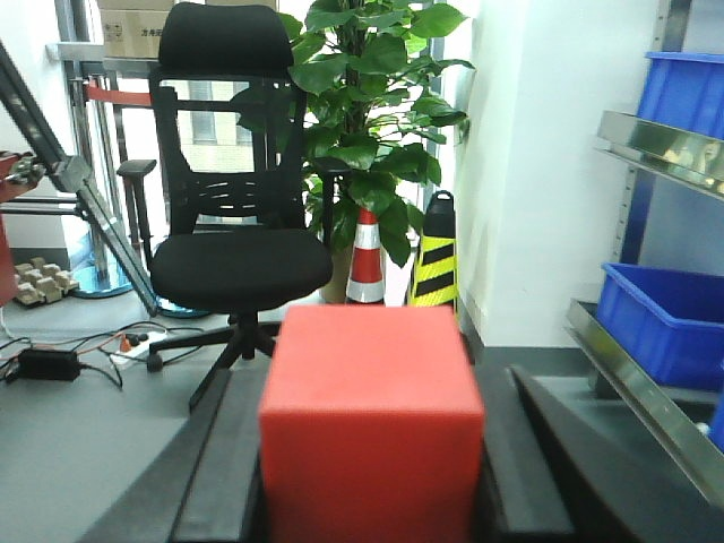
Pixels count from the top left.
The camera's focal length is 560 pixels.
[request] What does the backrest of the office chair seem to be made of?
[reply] It seems to be made of mesh fabric in a plastic frame.
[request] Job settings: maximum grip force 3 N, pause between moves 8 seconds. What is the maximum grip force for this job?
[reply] The maximum grip force is 3 N.
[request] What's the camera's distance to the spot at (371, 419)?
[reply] 0.07 metres
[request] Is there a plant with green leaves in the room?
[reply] Yes, there is a plant with green leaves in the room.
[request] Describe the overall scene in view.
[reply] A red block-like object is close to the camera, between the dark fingers of a gripper. Behind it is an indoor workspace with an office chair, a leafy plant and some safety markers. Blue bins sit on metal shelving to the right, and cables lie on the floor to the left.
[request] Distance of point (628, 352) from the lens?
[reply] 1.37 metres
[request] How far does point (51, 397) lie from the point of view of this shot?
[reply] 1.74 metres
